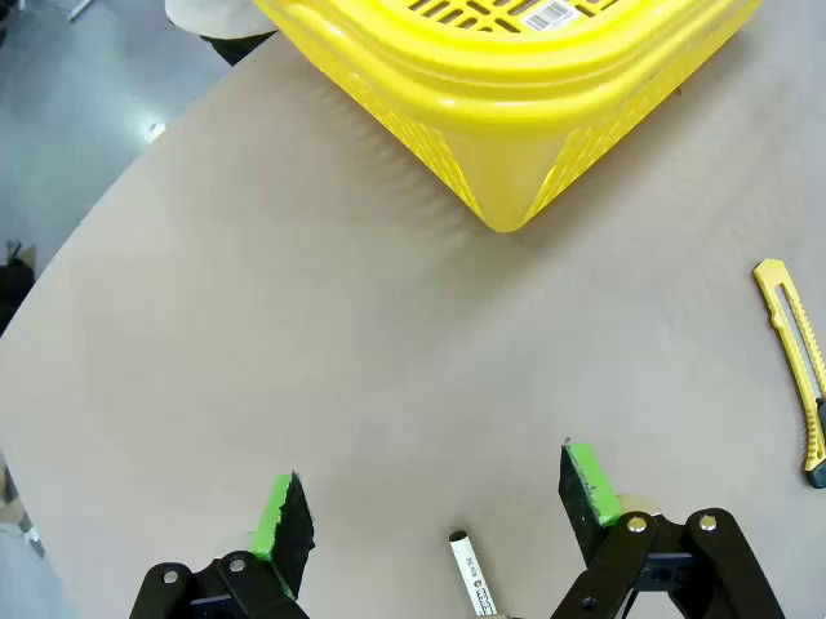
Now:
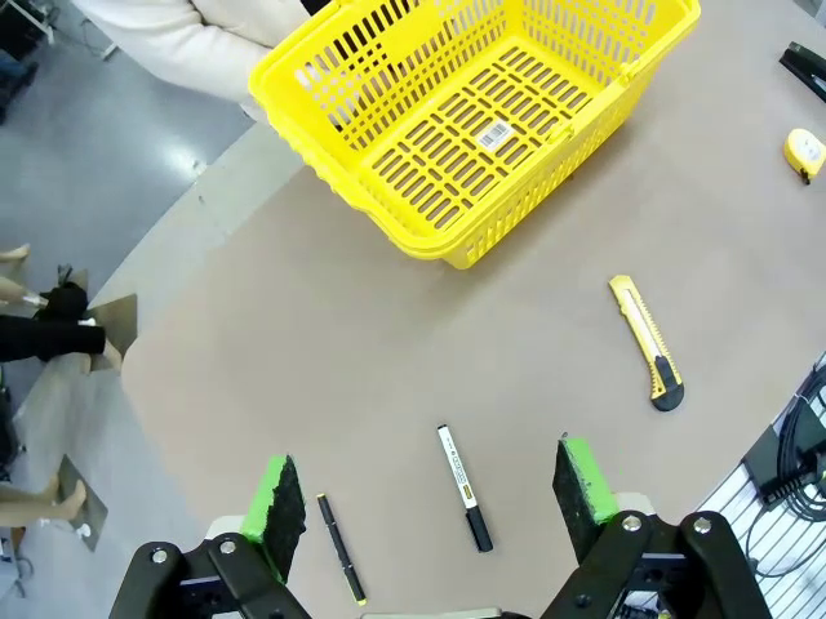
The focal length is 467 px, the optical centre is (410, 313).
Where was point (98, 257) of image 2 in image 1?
[48, 231]
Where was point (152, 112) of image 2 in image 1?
[115, 74]
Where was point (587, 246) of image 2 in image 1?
[716, 206]
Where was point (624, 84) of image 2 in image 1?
out of view
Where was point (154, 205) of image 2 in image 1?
[108, 173]
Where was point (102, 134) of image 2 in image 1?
[63, 99]
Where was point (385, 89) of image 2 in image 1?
out of view
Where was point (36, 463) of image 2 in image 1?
out of view
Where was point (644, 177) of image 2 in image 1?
[778, 109]
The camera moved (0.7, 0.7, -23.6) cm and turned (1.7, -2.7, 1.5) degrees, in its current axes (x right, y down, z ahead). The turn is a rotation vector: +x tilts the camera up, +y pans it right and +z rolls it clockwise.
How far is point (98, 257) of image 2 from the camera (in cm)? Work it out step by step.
Same point in image 1: (48, 231)
Lens distortion: too large to triangulate
Depth by eye ≈ 183.4 cm
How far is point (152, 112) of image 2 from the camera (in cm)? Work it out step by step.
Same point in image 1: (115, 74)
Lens distortion: too large to triangulate
Depth by eye ≈ 195.7 cm
